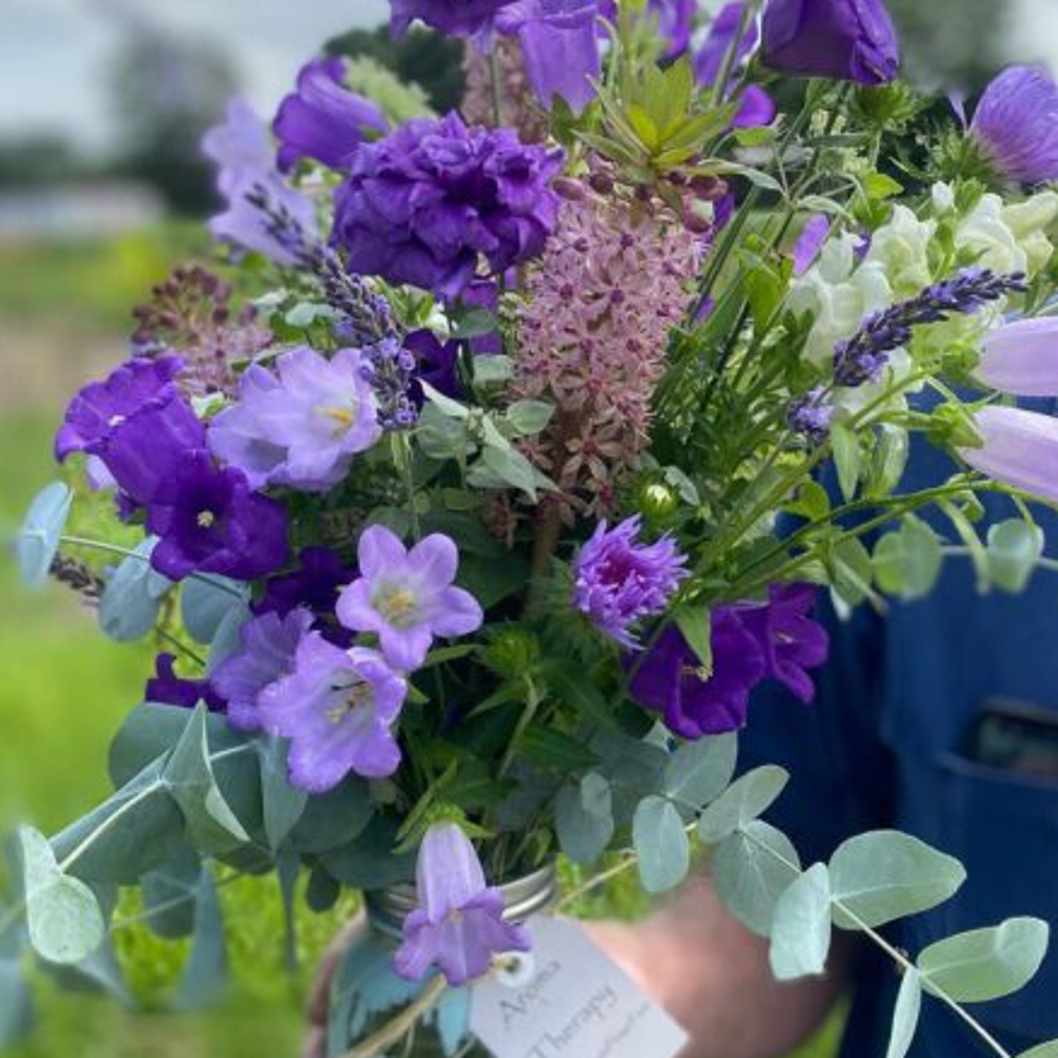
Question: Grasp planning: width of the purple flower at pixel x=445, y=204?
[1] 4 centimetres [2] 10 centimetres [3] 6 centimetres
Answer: 3

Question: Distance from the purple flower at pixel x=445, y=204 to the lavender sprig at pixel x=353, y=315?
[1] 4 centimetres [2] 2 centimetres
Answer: 1

